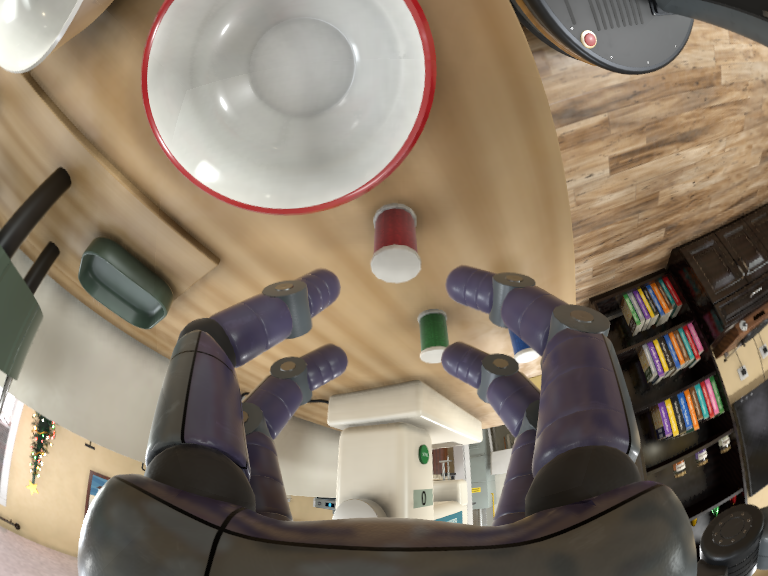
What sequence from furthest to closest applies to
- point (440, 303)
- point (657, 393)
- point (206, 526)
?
point (657, 393) > point (440, 303) > point (206, 526)

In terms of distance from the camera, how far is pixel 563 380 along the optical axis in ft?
0.185

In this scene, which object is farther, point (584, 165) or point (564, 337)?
point (584, 165)

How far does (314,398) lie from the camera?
1.699 feet

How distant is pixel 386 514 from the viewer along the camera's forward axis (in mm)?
311

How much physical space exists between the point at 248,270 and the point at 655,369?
1.869 meters

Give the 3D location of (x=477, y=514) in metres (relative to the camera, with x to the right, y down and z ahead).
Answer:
(1.302, 3.153, 3.067)

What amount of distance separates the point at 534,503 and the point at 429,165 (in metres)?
0.170

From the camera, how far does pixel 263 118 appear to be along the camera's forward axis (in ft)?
0.422

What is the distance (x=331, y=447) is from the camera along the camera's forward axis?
0.714 metres

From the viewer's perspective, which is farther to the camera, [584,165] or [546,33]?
[584,165]

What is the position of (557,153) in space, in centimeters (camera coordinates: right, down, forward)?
(11.0, -8.5, 14.9)

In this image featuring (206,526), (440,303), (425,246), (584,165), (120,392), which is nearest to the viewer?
(206,526)

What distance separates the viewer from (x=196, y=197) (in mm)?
177

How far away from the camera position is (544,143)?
14.5 cm

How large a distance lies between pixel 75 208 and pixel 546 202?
408 mm

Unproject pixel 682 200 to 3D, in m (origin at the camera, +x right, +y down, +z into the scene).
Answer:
(1.557, -0.456, 0.900)

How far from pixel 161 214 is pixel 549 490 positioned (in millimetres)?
267

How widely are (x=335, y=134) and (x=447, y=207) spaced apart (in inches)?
3.54

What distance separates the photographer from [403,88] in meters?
0.101

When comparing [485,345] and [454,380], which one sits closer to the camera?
[485,345]

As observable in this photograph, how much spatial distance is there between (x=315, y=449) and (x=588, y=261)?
152.8 centimetres

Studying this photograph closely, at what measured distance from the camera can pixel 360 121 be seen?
12.8 cm
